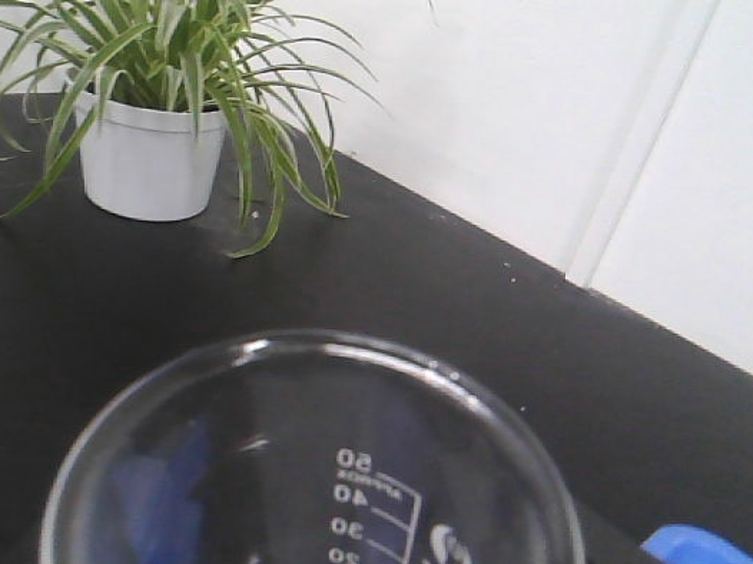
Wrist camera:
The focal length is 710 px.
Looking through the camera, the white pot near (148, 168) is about 0.76m away.
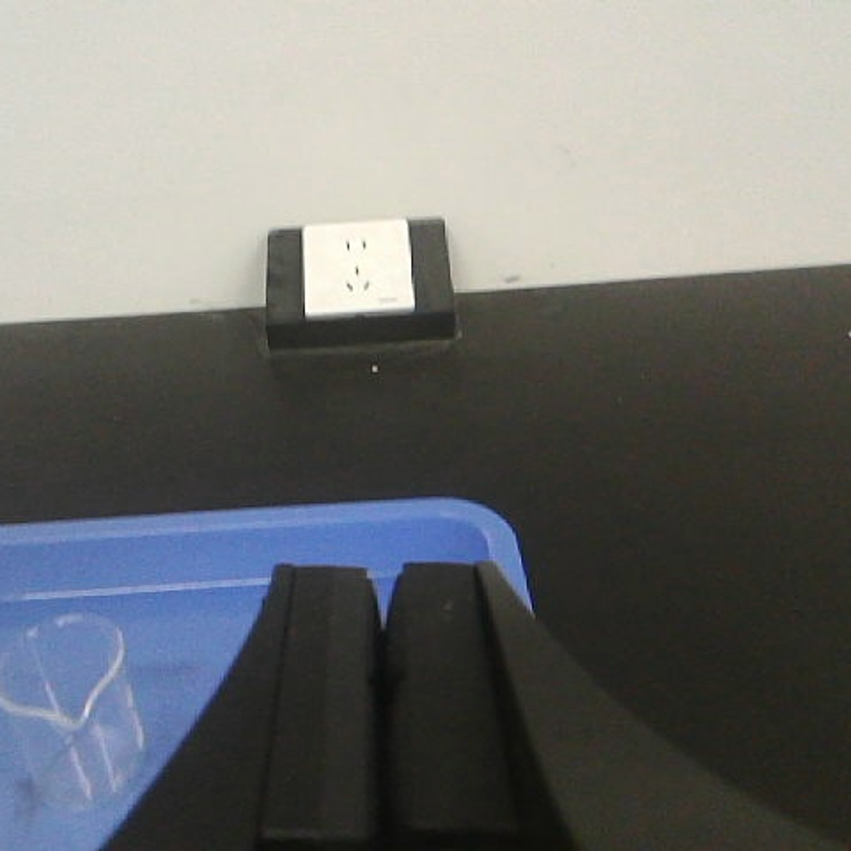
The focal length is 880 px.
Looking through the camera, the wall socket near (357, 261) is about 0.71m away.
